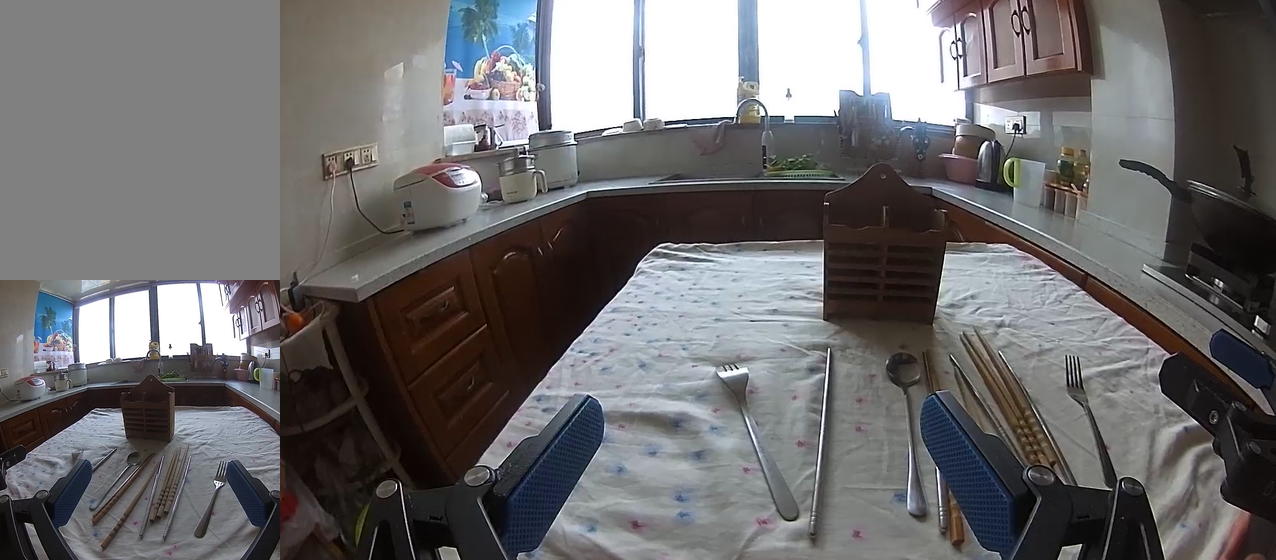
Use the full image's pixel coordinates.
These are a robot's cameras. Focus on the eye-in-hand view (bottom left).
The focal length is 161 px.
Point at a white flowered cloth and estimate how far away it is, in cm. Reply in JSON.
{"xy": [246, 432], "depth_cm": 46.3}
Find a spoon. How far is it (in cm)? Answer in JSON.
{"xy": [117, 479], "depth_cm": 29.4}
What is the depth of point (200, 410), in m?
0.722
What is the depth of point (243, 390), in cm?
91.3
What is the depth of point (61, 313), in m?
1.758
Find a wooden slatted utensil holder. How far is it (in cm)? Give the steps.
Pixel: (147, 413)
Edges: (147, 375), (147, 439)
Size in pixels = 439 − 375 = 64 px
True size ≈ 19.2 cm
Distance = focal length × true size / size in pixels = 161 × 19.2 / 64 = 48.3 cm
